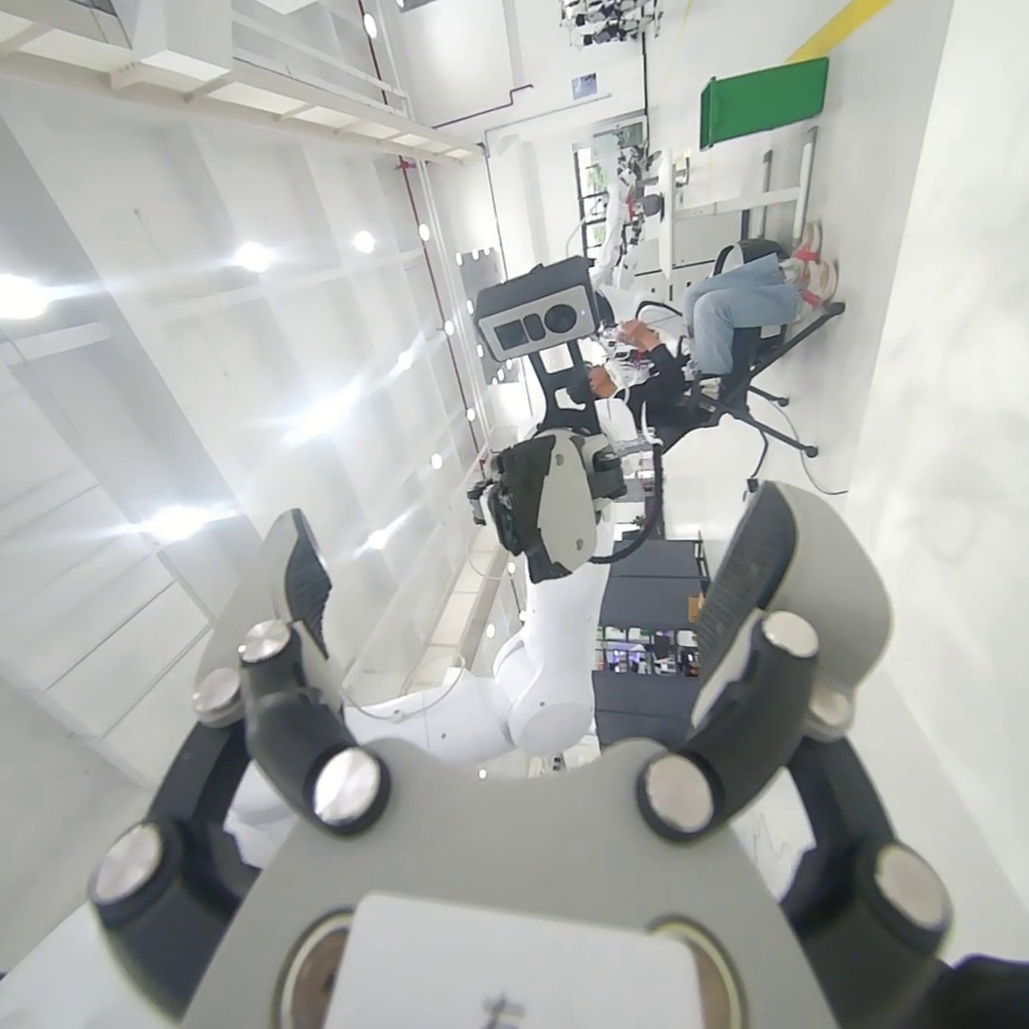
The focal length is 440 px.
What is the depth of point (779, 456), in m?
2.601
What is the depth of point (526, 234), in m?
5.694
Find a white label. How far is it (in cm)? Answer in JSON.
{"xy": [421, 963], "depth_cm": 4.5}
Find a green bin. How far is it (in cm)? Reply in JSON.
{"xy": [784, 95], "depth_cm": 179.7}
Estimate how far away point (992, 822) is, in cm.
22.9
